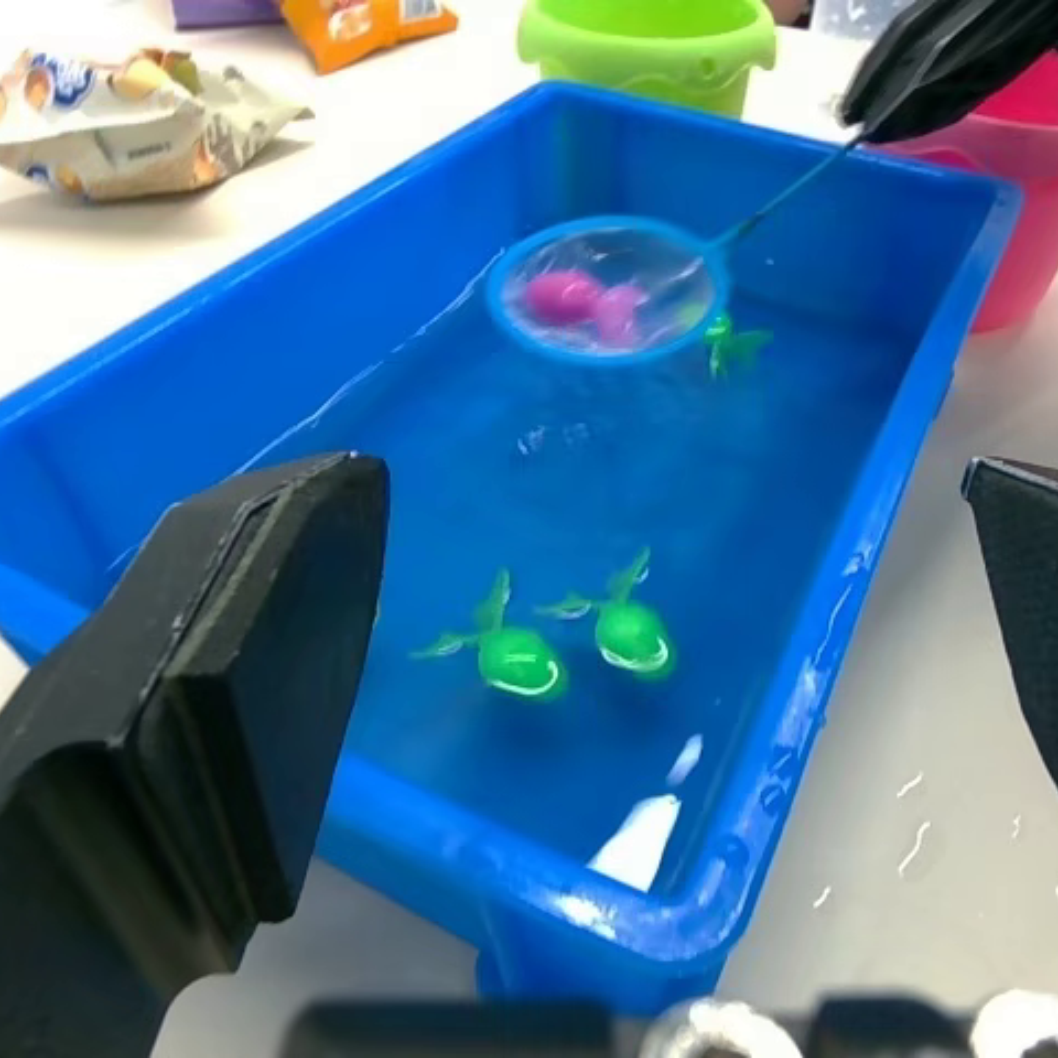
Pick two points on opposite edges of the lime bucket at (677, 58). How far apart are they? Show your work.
Actual size ~ 11.4 cm
Endpoints: (521, 58), (774, 58)
Size in the image = 774 - 521 = 253 px
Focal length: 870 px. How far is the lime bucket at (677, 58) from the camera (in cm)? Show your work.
Depth = focal length * actual size / size in the image = 870 * 11.4 / 253 = 39.2 cm
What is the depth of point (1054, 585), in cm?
8.2
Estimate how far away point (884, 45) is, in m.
0.279
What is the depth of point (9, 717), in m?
0.055
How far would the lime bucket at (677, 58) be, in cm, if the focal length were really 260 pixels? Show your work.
Depth = focal length * actual size / size in the image = 260 * 11.4 / 253 = 11.7 cm
